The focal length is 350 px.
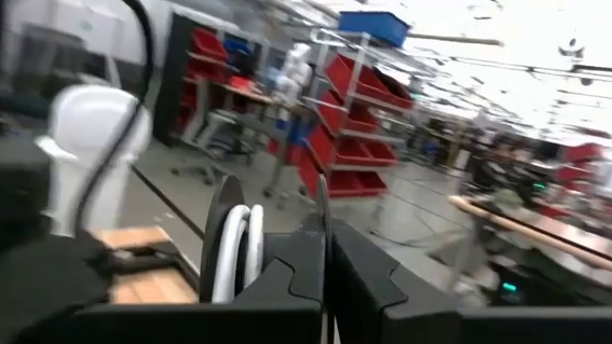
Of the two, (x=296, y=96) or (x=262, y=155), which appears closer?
(x=296, y=96)

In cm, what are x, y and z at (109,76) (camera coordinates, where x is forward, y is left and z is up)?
(411.5, 238.8, 116.7)

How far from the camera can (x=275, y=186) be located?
3668 millimetres

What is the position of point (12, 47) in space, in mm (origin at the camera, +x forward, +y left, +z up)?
(3013, 2652, 1121)

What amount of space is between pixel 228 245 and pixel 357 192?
11.351ft

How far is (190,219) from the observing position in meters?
2.710

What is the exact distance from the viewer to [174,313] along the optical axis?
3.4cm

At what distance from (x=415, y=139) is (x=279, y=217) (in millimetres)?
2907

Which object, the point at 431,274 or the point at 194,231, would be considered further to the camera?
the point at 431,274

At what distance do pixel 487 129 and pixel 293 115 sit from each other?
2.773 metres

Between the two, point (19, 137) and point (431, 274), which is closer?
point (19, 137)

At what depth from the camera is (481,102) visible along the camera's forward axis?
15.477 ft

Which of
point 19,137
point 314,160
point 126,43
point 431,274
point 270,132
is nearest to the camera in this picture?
point 19,137

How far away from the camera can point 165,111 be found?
4.405 metres

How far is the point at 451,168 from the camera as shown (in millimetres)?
4939

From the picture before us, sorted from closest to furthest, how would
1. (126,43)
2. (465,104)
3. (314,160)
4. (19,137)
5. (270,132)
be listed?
(19,137)
(314,160)
(270,132)
(126,43)
(465,104)

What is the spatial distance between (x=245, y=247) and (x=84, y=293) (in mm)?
66

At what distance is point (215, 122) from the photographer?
3.690 metres

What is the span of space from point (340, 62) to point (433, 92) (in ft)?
8.096

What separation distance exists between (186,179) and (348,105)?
1.789m

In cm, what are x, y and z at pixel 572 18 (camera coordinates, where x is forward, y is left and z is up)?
(331.2, -248.3, 143.1)

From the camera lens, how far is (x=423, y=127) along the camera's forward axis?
511.7 centimetres

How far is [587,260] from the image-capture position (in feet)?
5.779
